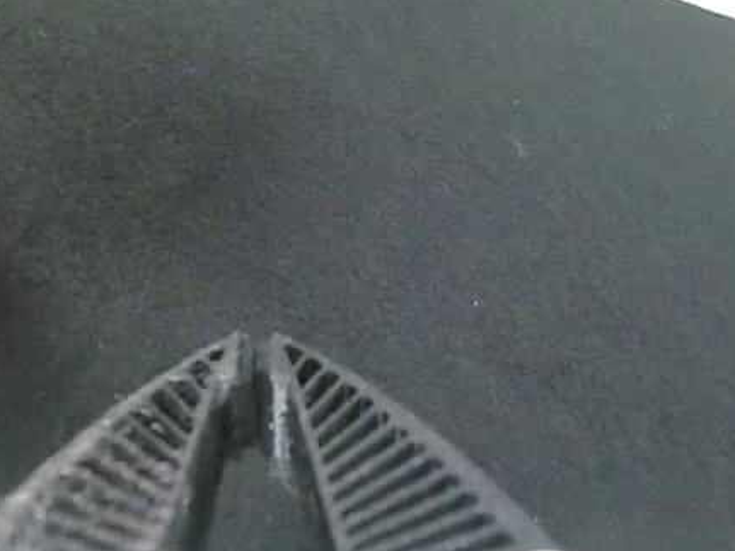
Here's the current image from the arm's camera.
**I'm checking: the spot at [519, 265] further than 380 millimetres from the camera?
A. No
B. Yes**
A. No

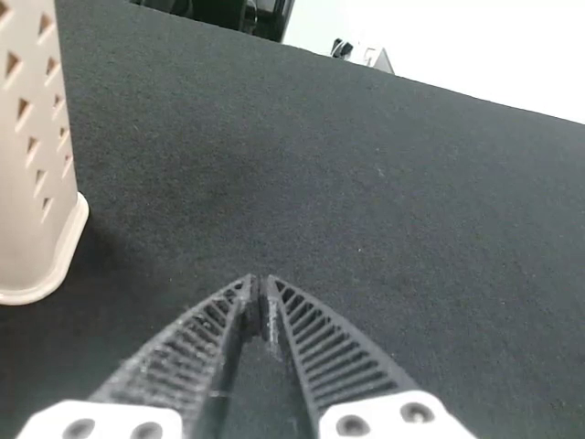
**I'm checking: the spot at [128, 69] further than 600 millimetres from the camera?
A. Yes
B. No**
B. No

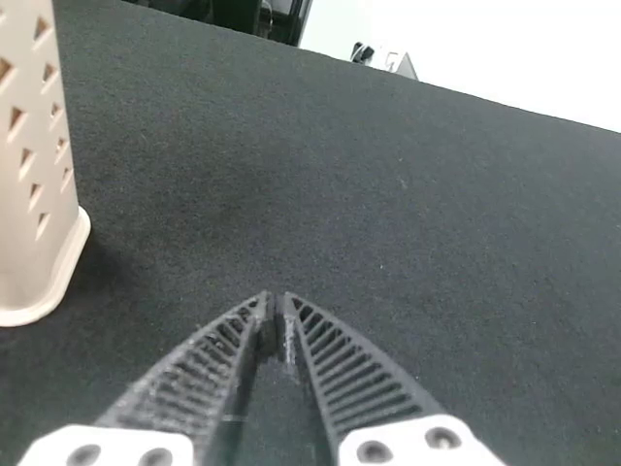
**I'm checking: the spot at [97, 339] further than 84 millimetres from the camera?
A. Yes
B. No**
A. Yes

